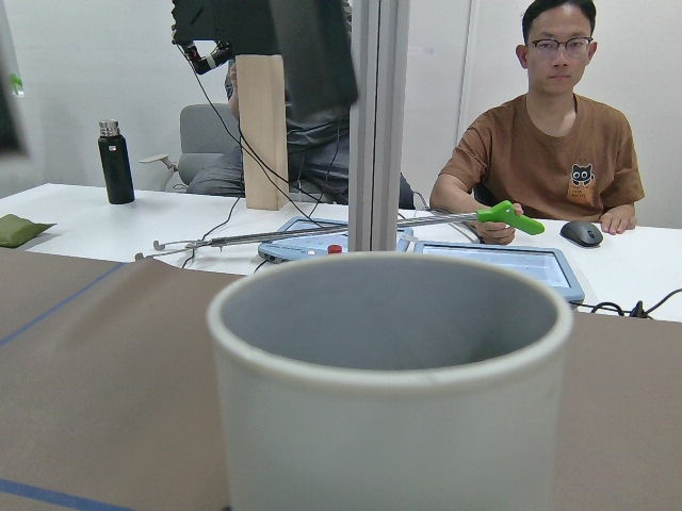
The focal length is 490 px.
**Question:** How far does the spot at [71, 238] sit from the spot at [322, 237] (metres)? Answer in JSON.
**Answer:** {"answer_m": 0.588}

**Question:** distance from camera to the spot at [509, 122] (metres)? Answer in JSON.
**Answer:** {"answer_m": 1.413}

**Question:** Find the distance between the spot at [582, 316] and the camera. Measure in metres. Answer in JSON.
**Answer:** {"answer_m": 0.630}

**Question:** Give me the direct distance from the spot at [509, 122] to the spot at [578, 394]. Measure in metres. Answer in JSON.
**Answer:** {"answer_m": 1.085}

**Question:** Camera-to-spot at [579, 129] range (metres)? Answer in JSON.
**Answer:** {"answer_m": 1.378}

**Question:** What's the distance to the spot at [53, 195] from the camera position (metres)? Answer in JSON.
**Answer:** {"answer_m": 1.455}

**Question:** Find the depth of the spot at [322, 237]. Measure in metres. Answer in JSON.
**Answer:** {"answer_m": 1.062}

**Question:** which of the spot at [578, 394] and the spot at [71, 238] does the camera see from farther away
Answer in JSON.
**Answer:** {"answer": "spot at [71, 238]"}

